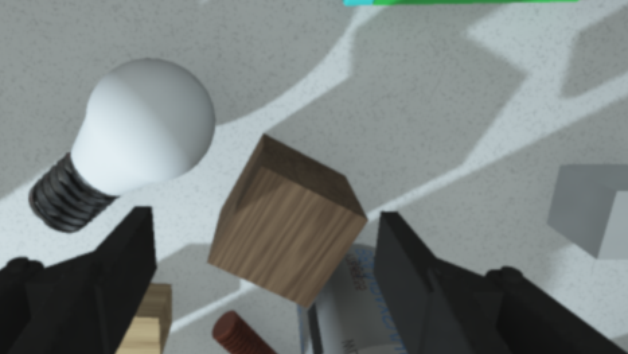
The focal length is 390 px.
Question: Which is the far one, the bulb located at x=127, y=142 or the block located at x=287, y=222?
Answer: the block

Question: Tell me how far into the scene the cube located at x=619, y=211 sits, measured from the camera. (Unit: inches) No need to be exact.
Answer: 6 inches

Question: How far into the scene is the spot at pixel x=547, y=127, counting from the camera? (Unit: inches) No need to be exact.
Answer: 7 inches

